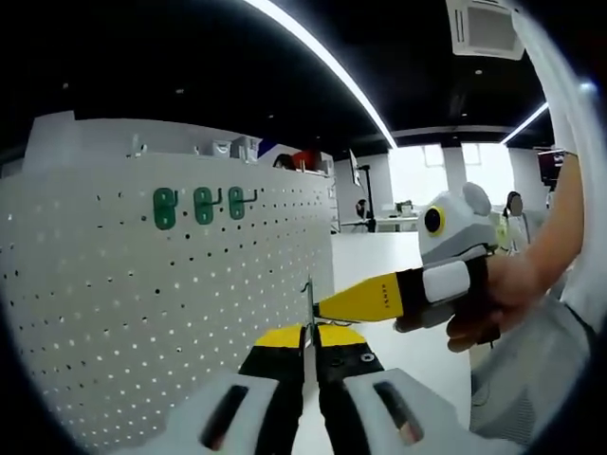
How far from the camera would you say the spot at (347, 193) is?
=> That's 5.349 m.
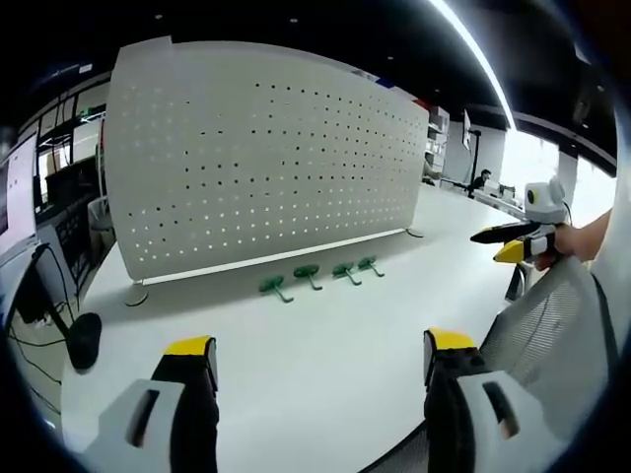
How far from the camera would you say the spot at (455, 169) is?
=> That's 4.068 m.
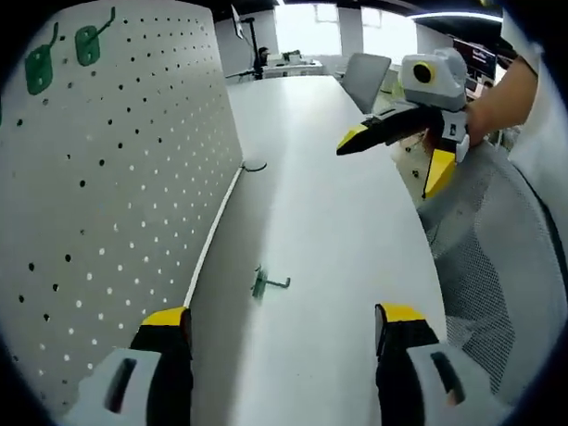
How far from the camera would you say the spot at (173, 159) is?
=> That's 0.204 m.
